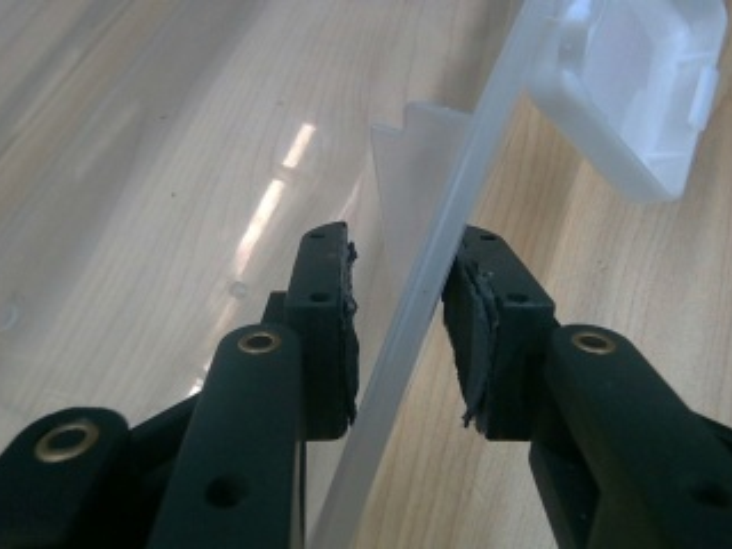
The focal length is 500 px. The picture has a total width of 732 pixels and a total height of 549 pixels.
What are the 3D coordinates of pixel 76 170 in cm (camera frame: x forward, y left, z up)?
(21.4, 12.6, 4.5)

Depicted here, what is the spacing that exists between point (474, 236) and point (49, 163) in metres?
0.20

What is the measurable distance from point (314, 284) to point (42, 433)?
0.04 metres

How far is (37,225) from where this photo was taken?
0.669 ft

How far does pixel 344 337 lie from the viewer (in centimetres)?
8.3

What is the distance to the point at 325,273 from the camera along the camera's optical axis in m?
0.09

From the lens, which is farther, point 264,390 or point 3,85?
point 3,85

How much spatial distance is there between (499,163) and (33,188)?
197mm

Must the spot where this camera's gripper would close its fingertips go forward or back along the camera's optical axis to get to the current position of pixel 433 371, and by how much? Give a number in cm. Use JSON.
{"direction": "forward", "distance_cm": 5.4}

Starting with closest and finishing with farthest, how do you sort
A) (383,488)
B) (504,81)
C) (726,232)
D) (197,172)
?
(504,81), (383,488), (726,232), (197,172)

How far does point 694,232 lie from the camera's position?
0.578ft

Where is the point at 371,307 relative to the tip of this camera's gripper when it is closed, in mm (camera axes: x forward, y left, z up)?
(65, 7, -10)

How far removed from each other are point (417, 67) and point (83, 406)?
189 millimetres

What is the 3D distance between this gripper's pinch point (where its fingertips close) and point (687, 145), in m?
0.08

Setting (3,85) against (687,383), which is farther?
(3,85)

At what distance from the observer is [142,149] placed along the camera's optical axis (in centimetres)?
21.5

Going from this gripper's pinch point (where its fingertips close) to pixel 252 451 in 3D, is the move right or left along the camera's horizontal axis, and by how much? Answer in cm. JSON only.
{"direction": "left", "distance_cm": 2.2}

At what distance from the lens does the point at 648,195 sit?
0.373 feet

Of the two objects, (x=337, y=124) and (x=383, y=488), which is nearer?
(x=383, y=488)

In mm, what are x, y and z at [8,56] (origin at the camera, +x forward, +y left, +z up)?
(248, 181, 110)

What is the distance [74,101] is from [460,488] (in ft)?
0.77

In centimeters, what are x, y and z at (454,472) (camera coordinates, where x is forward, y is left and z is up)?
(15.3, -2.7, -6.1)

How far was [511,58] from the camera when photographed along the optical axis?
96 mm

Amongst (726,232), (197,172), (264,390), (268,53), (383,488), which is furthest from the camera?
(268,53)

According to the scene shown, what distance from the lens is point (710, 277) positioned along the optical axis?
169 mm

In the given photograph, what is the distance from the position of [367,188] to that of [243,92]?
0.08m

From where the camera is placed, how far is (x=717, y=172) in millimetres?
185
